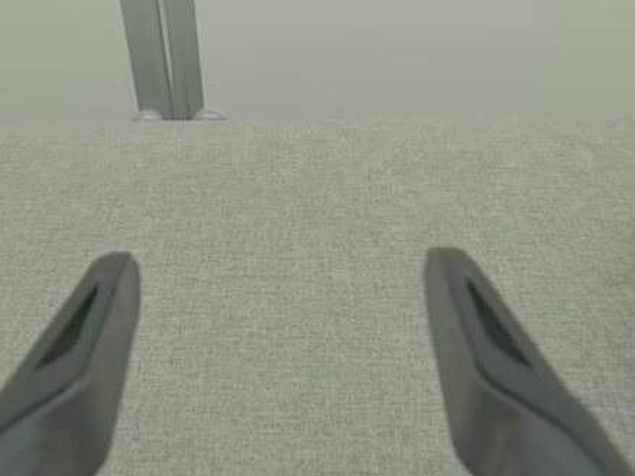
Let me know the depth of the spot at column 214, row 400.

It's 26.5 centimetres away.

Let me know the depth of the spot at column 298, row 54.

It's 74.3 centimetres away.

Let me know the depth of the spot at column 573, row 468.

It's 7.4 centimetres away.

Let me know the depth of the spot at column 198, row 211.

It's 36.6 centimetres away.

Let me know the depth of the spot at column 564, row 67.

It's 75.0 centimetres away.

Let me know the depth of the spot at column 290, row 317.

It's 30.1 centimetres away.

